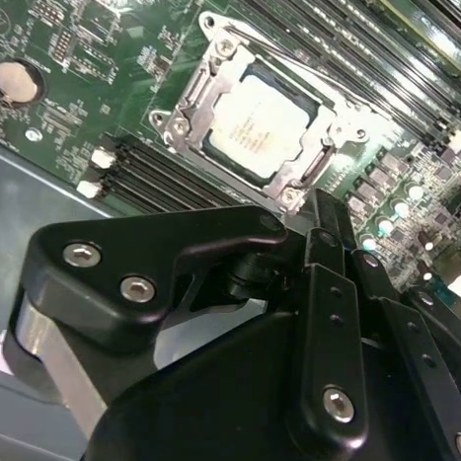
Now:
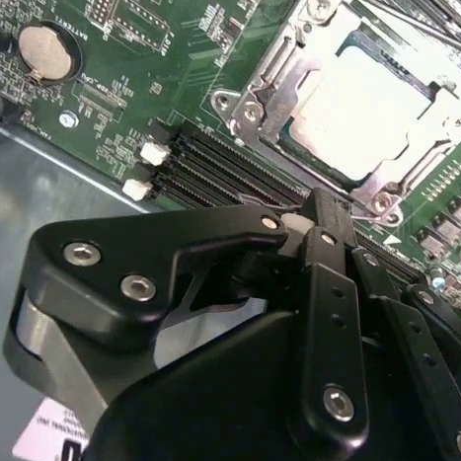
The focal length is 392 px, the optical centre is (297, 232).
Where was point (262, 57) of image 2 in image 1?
[186, 84]
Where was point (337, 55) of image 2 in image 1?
[240, 81]
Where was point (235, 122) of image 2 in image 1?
[167, 134]
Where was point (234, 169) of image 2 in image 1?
[170, 172]
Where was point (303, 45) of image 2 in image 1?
[215, 75]
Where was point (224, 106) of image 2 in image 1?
[159, 122]
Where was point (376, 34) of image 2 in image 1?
[268, 66]
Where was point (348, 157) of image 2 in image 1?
[257, 159]
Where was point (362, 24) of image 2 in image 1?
[257, 59]
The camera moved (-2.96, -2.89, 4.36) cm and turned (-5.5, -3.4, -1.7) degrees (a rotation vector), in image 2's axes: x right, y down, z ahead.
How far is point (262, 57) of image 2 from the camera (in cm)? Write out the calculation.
Same point in image 1: (186, 84)
Lens distortion: small
With the camera's turn undone = (186, 84) rotated by (5.5, 3.4, 1.7) degrees = (212, 39)
Shift in x = 212 - 262 = -50 px
Pixels from centre = 212 - 297 = -85 px
Depth = (focal length * move right - pixels from centre * move ahead) / shift = (392 * (-2.96) - (-85) * 4.36) / (-50) = (-1160.32 - (-370.6)) / (-50) = -789.72 / (-50) = 15.8 cm
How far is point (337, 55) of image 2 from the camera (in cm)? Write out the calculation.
Same point in image 1: (240, 81)
Lens distortion: small
With the camera's turn undone = (240, 81) rotated by (5.5, 3.4, 1.7) degrees = (267, 36)
Shift in x = 267 - 337 = -70 px
Pixels from centre = 267 - 297 = -30 px
Depth = (focal length * move right - pixels from centre * move ahead) / shift = (392 * (-2.96) - (-30) * 4.36) / (-70) = (-1160.32 - (-130.8)) / (-70) = -1029.52 / (-70) = 14.7 cm
